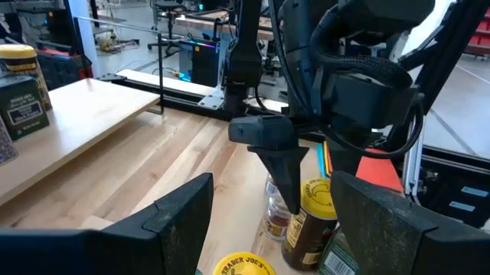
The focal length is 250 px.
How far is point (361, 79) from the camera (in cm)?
19.2
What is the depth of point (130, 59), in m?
3.25
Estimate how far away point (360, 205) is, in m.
0.08
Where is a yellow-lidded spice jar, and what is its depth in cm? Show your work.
Pixel: (242, 263)
Edges: (218, 263), (268, 263)
Span in pixels = 268 - 218 = 50 px
Actual span ≈ 3.7 cm
Distance from the camera = focal length * actual span / span in pixels = 250 * 3.7 / 50 = 18.5 cm
